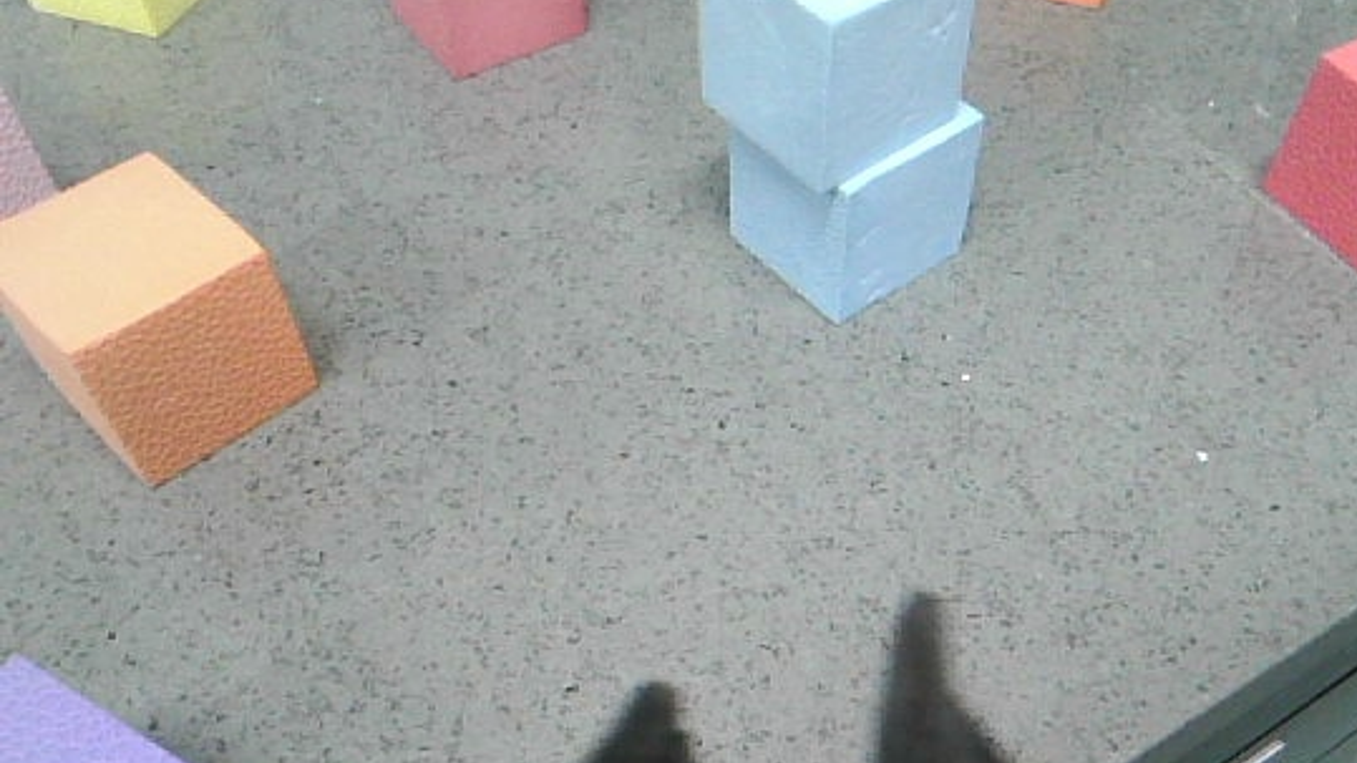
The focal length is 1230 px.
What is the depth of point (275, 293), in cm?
36.6
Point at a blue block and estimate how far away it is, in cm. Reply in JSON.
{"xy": [832, 44], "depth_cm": 34.2}
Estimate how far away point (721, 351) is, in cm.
41.9
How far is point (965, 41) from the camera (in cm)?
38.1
